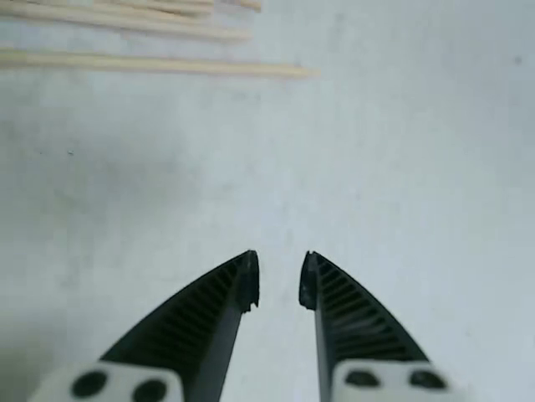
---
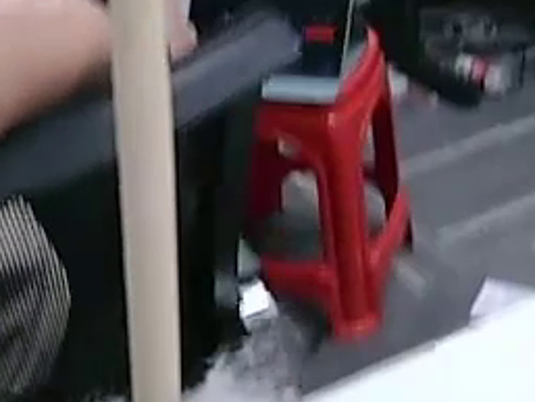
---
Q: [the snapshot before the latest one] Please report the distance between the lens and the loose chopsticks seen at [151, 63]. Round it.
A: 19 cm
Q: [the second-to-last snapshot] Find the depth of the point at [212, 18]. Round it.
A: 21 cm
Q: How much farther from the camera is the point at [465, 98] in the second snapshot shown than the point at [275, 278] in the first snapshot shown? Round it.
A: 187 cm
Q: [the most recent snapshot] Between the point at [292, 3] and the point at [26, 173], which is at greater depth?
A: the point at [292, 3]
